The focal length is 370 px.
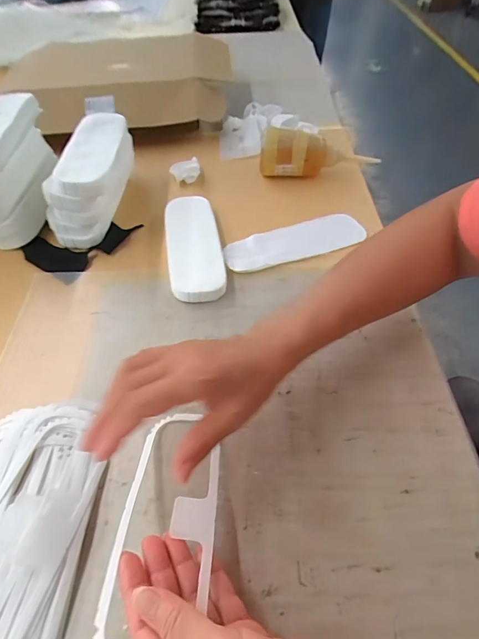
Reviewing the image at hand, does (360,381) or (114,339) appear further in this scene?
(114,339)

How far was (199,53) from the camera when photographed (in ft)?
2.555

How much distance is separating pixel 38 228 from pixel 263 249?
1.031 ft

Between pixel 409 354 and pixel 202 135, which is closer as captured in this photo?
pixel 409 354

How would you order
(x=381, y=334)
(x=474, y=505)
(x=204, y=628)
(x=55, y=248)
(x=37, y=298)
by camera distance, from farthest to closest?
(x=55, y=248) → (x=37, y=298) → (x=381, y=334) → (x=474, y=505) → (x=204, y=628)

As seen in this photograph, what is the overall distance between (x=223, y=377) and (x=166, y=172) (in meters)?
0.482

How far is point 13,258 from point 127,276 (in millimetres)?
162

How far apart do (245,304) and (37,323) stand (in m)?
0.247

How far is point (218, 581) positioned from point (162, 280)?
12.45 inches

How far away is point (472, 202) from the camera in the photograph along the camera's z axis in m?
0.328

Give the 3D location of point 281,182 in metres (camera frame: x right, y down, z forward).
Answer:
(0.065, -0.214, 0.601)

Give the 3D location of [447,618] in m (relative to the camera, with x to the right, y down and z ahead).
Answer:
(0.141, 0.203, 0.249)

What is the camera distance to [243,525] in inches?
11.46

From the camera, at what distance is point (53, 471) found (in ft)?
0.990

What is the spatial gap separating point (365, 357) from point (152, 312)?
0.798 feet

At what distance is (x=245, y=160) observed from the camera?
24.60 inches

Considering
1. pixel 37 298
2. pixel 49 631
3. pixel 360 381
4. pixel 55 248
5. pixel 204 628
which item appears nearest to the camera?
pixel 204 628

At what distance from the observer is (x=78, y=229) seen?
48.4cm

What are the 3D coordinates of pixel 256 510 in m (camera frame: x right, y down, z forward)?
(0.013, 0.156, 0.297)

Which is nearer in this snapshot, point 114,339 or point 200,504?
point 200,504

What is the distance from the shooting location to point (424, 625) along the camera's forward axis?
0.810ft

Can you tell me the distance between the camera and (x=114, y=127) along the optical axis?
21.41 inches

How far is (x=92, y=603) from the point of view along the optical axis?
260mm
